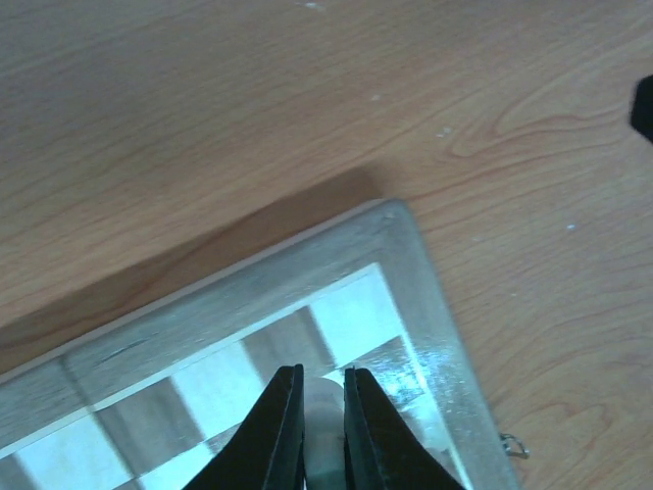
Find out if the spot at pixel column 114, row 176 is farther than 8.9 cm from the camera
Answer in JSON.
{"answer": true}
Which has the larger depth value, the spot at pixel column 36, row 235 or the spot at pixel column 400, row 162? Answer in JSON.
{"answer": "spot at pixel column 400, row 162"}
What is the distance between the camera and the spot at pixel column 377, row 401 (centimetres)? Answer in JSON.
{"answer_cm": 7.2}
